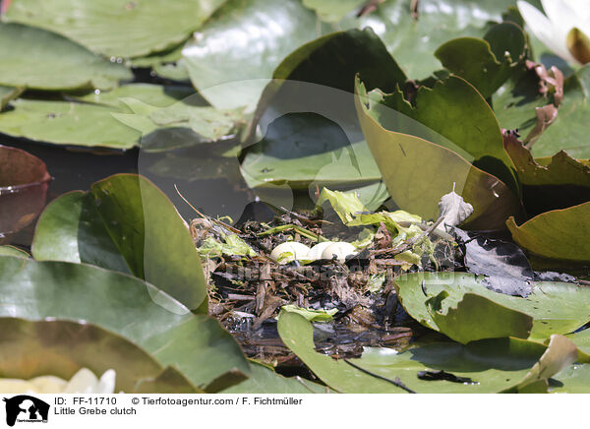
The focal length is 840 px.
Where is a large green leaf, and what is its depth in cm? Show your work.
Pixel: (432, 357)
Endpoints: (284, 342), (564, 366)
Apparent span = sqrt((564 - 284)**2 + (366 - 342)**2) = 281 px
Physical span ~ 23.9 cm
Distance = focal length * physical span / apparent span = 840 * 23.9 / 281 = 71.4 cm
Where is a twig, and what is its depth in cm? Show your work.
Pixel: (381, 377)
Endpoints: (343, 359), (415, 392)
Apparent span = sqrt((415 - 343)**2 + (392 - 359)**2) = 79 px
Physical span ~ 6.6 cm
Distance = focal length * physical span / apparent span = 840 * 6.6 / 79 = 70.2 cm
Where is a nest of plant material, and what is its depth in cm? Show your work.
Pixel: (313, 281)
Endpoints: (206, 277), (456, 270)
Apparent span = sqrt((456 - 206)**2 + (277 - 270)**2) = 250 px
Physical span ~ 23.5 cm
Distance = focal length * physical span / apparent span = 840 * 23.5 / 250 = 79.0 cm
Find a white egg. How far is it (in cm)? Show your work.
Pixel: (289, 252)
Endpoints: (270, 255), (309, 249)
Apparent span = sqrt((309 - 270)**2 + (255 - 249)**2) = 39 px
Physical span ~ 3.7 cm
Distance = focal length * physical span / apparent span = 840 * 3.7 / 39 = 79.7 cm
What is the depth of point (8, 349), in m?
0.633
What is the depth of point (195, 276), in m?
0.741
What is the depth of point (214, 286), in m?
0.800
